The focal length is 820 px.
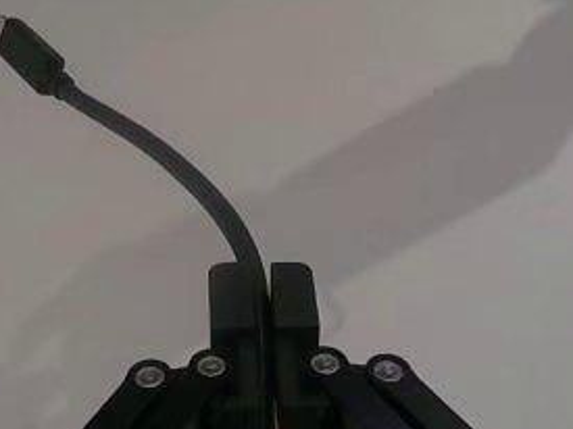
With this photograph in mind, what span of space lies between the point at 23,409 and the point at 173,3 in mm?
287

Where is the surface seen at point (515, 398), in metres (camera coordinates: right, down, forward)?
(0.077, 0.062, 0.284)

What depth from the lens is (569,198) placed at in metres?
0.322

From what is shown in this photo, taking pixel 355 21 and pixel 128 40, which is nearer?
pixel 355 21

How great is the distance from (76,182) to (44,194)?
0.024m

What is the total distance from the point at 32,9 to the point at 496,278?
1.552ft

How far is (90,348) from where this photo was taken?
0.397m

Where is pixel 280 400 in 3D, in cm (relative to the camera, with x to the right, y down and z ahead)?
(-0.1, 3.4, 15.0)

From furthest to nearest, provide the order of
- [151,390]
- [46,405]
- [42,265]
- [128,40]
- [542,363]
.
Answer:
[128,40] → [42,265] → [46,405] → [542,363] → [151,390]

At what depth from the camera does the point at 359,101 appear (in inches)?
15.90

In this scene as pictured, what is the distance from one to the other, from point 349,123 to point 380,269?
0.089 m

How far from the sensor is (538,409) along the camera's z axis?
0.279m

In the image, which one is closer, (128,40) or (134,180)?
(134,180)

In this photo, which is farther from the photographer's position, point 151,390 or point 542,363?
point 542,363

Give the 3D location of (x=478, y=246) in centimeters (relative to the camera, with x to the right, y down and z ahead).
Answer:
(7.4, 1.3, 32.6)

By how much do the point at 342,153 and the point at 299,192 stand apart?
28 millimetres

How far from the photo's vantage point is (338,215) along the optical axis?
0.366 meters

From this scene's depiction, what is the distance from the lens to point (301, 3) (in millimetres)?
475

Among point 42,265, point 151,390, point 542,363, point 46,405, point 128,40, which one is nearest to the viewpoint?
point 151,390

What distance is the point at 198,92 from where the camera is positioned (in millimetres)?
472

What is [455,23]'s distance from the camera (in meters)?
0.405

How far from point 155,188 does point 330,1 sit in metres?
0.144

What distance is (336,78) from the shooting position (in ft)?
1.384
